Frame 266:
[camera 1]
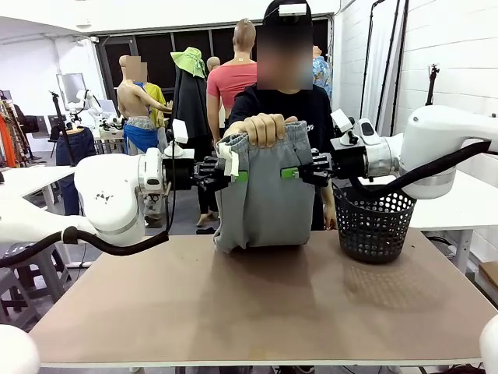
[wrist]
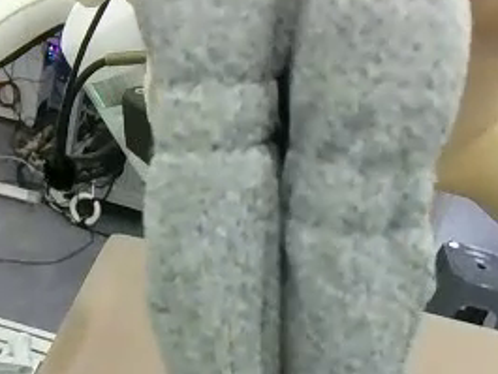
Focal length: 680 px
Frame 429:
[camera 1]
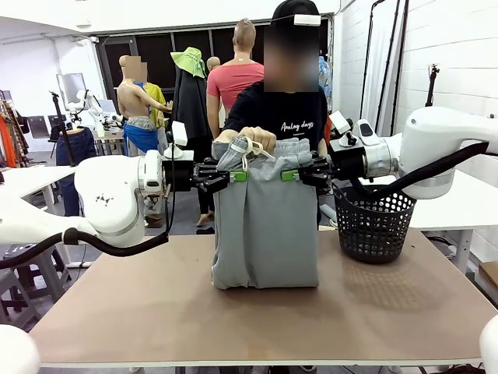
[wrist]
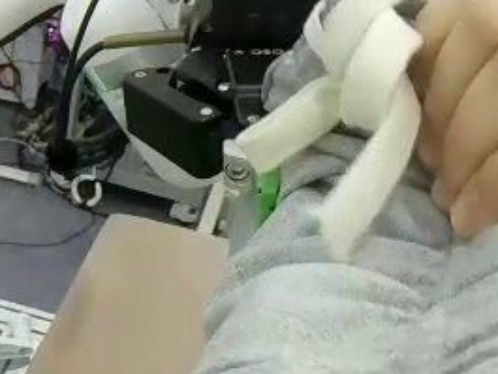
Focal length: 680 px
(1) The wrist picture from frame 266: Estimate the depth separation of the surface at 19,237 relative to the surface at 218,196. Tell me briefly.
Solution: Roughly 2.277 metres farther from the camera.
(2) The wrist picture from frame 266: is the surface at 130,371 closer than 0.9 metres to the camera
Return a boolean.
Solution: true
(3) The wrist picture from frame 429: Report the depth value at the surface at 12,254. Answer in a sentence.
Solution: I'd say 2.167 metres.
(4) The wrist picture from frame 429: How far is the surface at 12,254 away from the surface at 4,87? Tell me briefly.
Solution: Roughly 1.033 metres.
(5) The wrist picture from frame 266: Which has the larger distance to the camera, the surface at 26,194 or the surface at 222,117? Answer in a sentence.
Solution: My answer is the surface at 26,194.
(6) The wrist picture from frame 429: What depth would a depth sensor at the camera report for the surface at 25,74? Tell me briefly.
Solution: 2.932 metres.
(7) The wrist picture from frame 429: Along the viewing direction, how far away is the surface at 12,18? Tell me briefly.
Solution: 0.667 metres.
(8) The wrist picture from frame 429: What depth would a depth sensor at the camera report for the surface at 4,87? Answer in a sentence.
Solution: That's 2.894 metres.
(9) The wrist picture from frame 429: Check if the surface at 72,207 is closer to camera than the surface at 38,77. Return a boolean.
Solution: true
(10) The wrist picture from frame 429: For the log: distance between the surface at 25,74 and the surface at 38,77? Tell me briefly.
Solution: 0.069 metres
